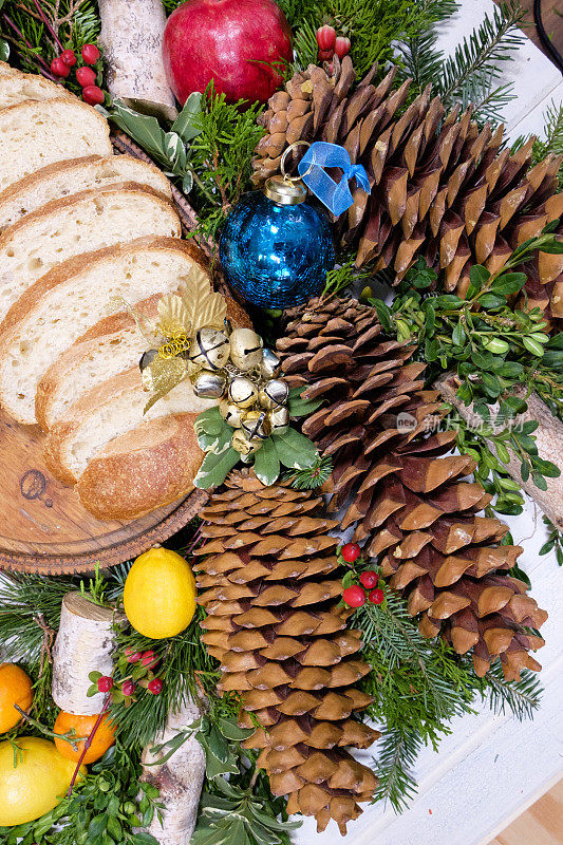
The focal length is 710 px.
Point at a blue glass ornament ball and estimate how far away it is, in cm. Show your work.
Position in the image: (276, 251)
Endpoints: (228, 217), (322, 285)
Apparent size = sqrt((322 - 228)^2 + (285 - 217)^2) = 116 px
True size ≈ 8.3 cm
Distance = focal length * true size / apparent size = 710 * 8.3 / 116 = 50.8 cm
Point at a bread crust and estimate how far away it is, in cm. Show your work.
Position in the image: (143, 469)
Endpoints: (86, 507), (194, 435)
Apparent size = sqrt((194 - 86)^2 + (507 - 435)^2) = 130 px
True size ≈ 10.1 cm
Distance = focal length * true size / apparent size = 710 * 10.1 / 130 = 55.2 cm
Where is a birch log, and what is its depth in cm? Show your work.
Position in the image: (81, 654)
Endpoints: (75, 713), (87, 599)
Apparent size = sqrt((87 - 75)^2 + (713 - 599)^2) = 115 px
True size ≈ 9.5 cm
Distance = focal length * true size / apparent size = 710 * 9.5 / 115 = 58.7 cm
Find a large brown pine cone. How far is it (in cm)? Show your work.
Position in the image: (408, 483)
Endpoints: (306, 305), (515, 676)
Apparent size = sqrt((515 - 306)^2 + (676 - 305)^2) = 426 px
True size ≈ 29.7 cm
Distance = focal length * true size / apparent size = 710 * 29.7 / 426 = 49.5 cm
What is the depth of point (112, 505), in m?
0.555
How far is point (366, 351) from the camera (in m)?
0.512
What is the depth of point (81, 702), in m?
0.594
